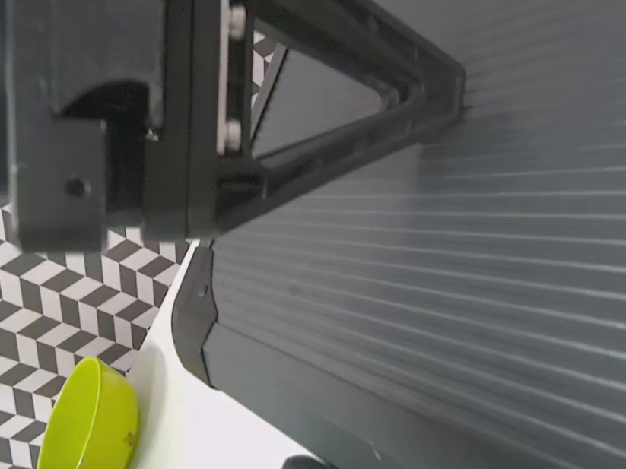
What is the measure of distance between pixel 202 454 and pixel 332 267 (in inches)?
8.81

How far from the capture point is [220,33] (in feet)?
0.347

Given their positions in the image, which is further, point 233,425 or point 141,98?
point 233,425

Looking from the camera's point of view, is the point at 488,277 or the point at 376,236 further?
the point at 376,236

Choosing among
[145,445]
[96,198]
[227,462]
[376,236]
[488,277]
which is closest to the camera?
[96,198]

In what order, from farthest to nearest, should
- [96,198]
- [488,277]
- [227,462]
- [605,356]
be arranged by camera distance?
1. [227,462]
2. [488,277]
3. [605,356]
4. [96,198]

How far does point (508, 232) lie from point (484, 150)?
0.084 feet

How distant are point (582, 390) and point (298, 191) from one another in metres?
0.069

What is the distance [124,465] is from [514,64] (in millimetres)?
377

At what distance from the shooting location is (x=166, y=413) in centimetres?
38.9

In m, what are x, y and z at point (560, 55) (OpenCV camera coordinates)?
(0.062, -0.044, 0.148)

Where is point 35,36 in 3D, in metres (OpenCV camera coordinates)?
(-0.044, -0.029, 0.073)

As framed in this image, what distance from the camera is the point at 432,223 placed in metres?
0.153

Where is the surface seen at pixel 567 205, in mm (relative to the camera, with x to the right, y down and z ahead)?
(56, -6, 131)

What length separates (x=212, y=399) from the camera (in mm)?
353

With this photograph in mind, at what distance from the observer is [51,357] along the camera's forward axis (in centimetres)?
48.3

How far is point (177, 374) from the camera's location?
0.401 meters

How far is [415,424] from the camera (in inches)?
5.19

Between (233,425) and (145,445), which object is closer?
(233,425)

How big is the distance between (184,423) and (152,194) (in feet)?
1.010

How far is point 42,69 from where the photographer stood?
0.243 feet

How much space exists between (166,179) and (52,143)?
0.026 meters

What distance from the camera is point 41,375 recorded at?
48.2 cm
